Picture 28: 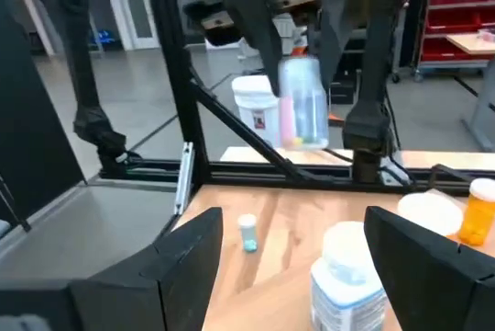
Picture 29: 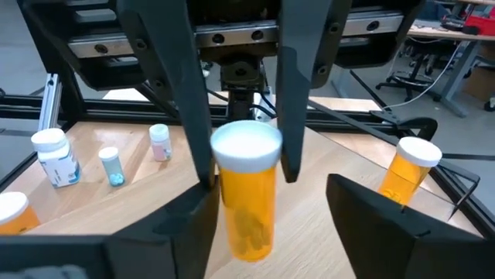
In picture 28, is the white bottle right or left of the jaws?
right
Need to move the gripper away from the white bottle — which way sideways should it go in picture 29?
right
